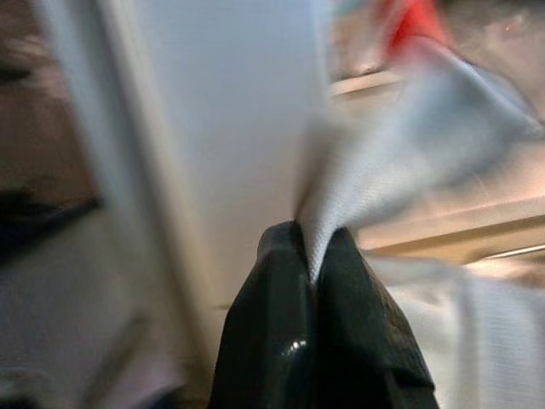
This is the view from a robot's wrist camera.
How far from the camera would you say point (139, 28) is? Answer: 24.0 cm
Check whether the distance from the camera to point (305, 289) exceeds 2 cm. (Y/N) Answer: Y
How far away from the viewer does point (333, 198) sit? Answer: 7.7 cm
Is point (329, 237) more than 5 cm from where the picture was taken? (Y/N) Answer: Y
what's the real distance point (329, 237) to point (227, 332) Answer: 2.8 cm
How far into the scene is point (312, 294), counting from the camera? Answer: 6.4 cm
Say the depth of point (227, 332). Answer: 6.2 cm
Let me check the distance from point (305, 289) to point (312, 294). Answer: 0.3 cm
